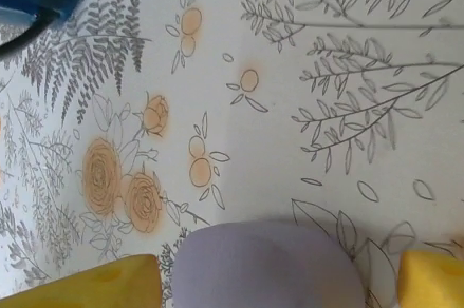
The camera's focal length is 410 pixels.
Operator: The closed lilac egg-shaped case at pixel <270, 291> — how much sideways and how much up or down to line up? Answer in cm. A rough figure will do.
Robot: left 0 centimeters, then down 1 centimeter
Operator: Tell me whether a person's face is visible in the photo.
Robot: No, there isn't one.
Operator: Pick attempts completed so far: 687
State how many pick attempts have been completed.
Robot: 687 pick attempts
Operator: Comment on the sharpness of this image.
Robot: The image is rather soft and grainy, with the objects along the bottom edge looking blurry.
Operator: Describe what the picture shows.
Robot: A smooth, rounded lilac object sits between two yellow gripper fingers on a pale surface printed with leaves and orange flowers, with part of a dark blue object at the top left.
